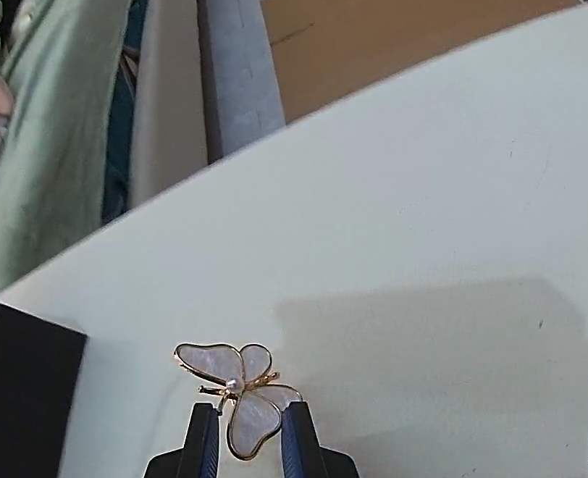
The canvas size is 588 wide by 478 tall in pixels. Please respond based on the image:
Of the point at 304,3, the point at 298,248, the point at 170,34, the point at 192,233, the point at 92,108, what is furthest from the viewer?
the point at 304,3

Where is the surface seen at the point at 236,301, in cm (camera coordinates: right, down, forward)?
(-2.5, 2.7, 18.9)

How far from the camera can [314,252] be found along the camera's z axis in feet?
0.592

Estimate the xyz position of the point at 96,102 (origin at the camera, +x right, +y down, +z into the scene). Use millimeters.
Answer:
(-259, -193, 545)

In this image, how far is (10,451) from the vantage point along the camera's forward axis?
6.88 inches

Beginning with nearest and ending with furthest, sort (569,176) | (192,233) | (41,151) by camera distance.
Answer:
1. (569,176)
2. (192,233)
3. (41,151)

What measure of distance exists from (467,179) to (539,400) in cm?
8.3

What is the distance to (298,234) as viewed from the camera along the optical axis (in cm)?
18.8

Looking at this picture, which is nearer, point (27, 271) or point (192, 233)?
point (192, 233)

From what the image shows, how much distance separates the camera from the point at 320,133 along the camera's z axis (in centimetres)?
20.6

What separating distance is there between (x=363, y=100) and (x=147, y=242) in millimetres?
134

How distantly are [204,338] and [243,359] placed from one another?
0.181ft

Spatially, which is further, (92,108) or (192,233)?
(92,108)

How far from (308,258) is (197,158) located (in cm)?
60.8

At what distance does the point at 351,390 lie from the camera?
0.489 ft

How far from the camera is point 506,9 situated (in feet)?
2.415

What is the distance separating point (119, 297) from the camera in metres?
0.228

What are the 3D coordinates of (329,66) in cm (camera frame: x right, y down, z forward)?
(8.0, -36.2, 88.8)

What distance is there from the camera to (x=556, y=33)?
0.533 feet

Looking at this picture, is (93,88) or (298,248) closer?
(298,248)

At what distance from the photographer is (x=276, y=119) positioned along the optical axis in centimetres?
89.1

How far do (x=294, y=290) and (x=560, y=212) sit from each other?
0.107 meters
